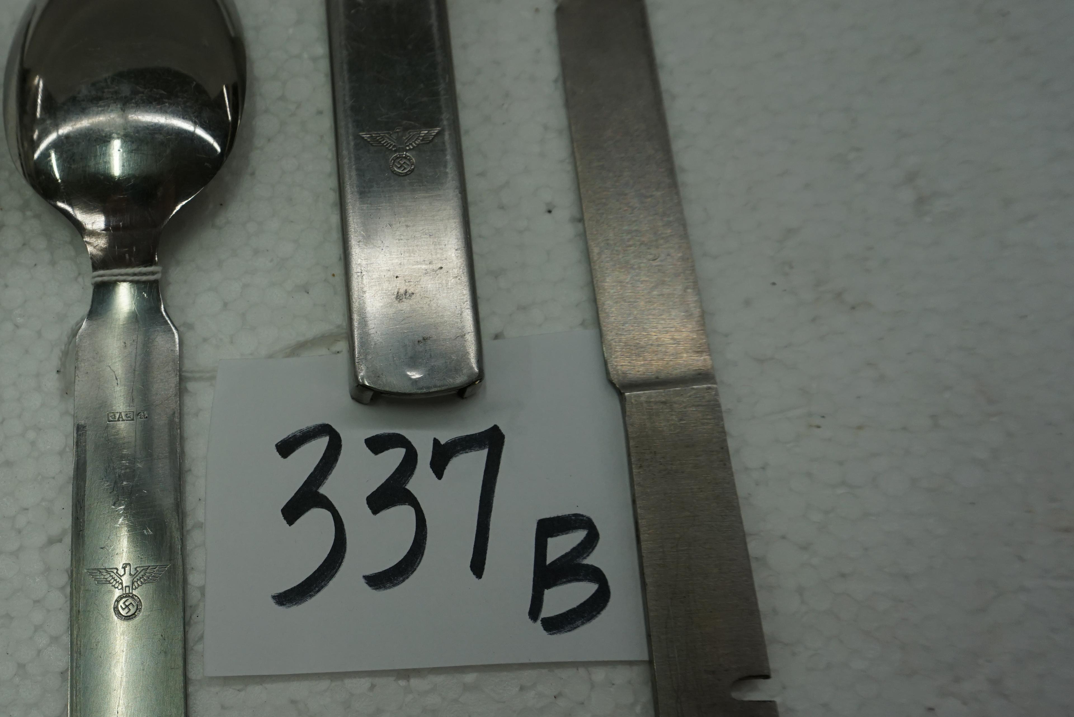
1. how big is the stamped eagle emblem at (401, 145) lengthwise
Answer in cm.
1.4 cm
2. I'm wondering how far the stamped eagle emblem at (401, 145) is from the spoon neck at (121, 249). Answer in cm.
5.3 cm
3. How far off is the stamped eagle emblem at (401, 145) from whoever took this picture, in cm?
15.8 cm
